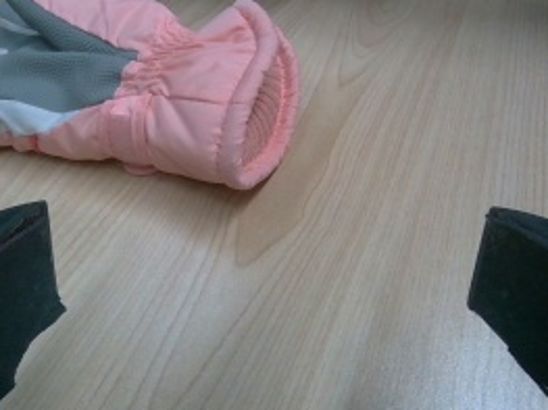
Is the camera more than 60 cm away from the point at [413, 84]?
no

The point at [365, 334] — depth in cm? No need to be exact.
approximately 14 cm

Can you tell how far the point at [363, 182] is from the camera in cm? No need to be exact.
approximately 19 cm

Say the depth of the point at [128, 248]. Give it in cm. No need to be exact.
approximately 16 cm

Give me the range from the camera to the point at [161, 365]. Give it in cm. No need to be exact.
approximately 13 cm

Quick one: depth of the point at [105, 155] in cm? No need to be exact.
approximately 19 cm

